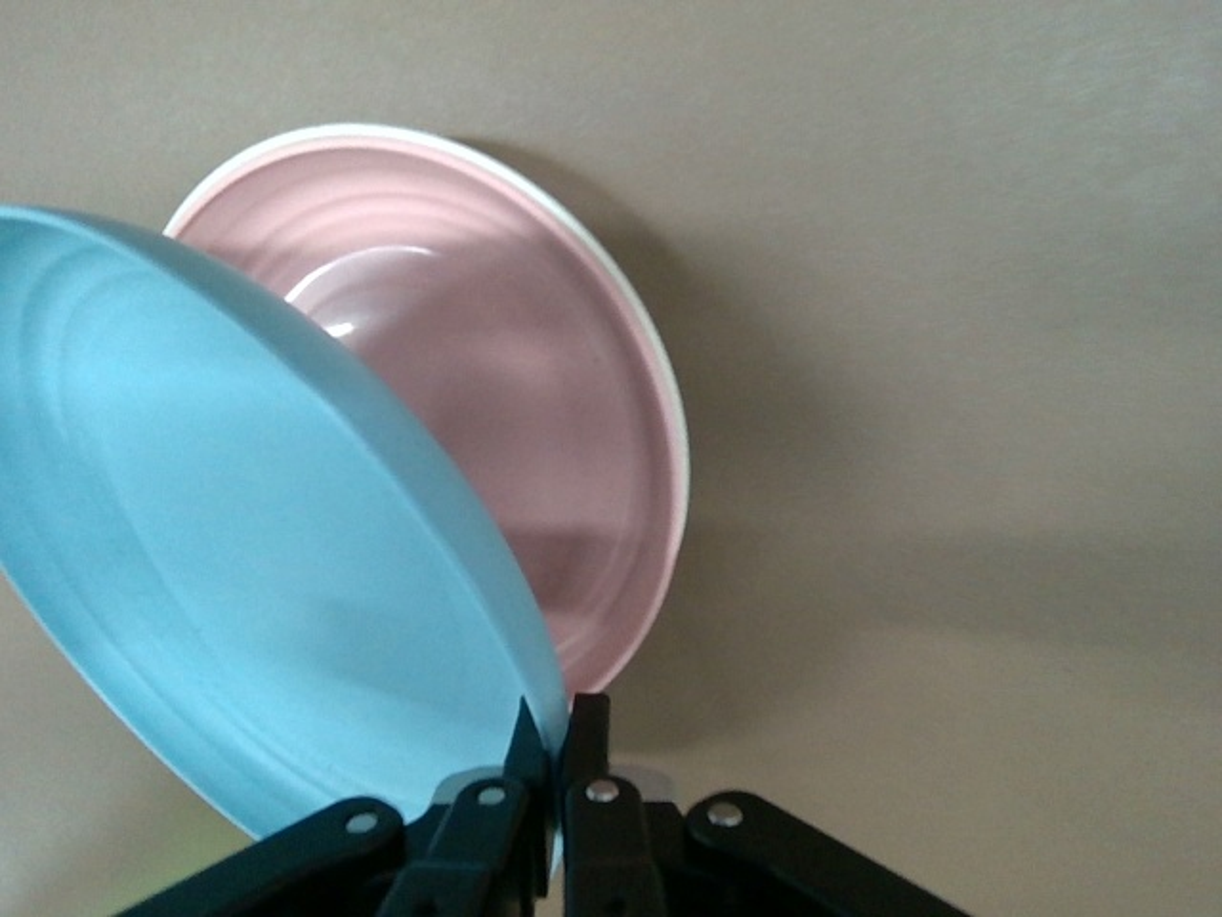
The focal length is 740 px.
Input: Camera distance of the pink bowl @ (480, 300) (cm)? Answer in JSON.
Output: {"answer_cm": 22}
